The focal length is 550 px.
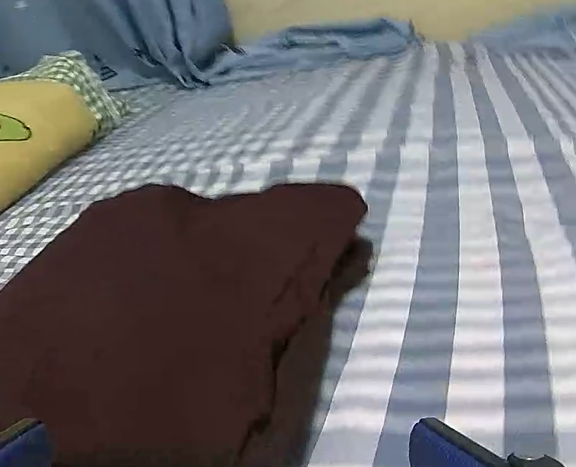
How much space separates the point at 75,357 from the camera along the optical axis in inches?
11.78

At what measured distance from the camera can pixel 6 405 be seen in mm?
268

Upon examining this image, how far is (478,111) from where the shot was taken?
2.413ft

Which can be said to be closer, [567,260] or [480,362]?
[480,362]

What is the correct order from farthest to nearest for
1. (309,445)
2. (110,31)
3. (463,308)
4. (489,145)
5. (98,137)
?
(110,31)
(98,137)
(489,145)
(463,308)
(309,445)

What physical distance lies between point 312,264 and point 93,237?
227 mm

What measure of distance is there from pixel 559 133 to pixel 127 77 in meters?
1.276

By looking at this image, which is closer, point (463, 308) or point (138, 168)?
point (463, 308)

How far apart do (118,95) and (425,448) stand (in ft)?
5.107

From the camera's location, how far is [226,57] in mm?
1404

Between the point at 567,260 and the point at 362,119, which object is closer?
the point at 567,260

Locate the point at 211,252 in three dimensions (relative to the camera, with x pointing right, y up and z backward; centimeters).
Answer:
(-5.4, -1.3, -38.6)

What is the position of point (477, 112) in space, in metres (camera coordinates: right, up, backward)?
(0.270, 0.175, -0.737)

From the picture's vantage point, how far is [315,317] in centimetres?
28.9

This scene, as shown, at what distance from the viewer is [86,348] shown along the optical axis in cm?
30.6

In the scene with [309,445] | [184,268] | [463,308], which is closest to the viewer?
[309,445]

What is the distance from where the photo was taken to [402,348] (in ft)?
0.995

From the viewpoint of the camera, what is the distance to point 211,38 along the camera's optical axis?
138.0 cm

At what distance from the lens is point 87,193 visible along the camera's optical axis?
746 mm

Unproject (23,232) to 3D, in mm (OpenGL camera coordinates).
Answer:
(-344, 6, -659)

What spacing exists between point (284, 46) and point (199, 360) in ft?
4.101

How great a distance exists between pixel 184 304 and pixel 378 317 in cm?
12.0

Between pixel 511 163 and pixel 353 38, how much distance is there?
924 mm
